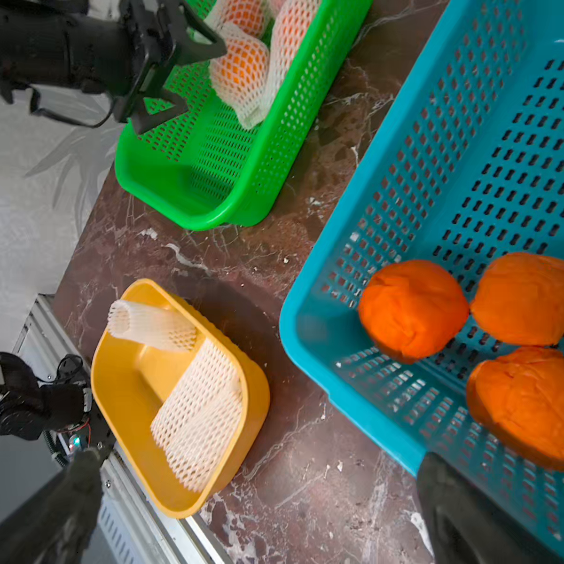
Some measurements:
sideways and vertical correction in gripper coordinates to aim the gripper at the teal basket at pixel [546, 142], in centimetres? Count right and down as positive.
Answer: 23.4, -6.9
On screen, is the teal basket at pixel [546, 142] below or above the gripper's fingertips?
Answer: above
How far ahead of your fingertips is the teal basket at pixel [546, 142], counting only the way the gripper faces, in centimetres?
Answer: 21.7
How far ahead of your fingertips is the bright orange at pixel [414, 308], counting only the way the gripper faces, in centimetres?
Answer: 12.6
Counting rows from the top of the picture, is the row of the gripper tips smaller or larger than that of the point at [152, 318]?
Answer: larger
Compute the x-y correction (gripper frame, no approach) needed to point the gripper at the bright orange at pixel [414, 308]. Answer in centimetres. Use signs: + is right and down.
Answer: 10.8, 2.3
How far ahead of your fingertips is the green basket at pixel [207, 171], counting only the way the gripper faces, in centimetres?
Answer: 43.2
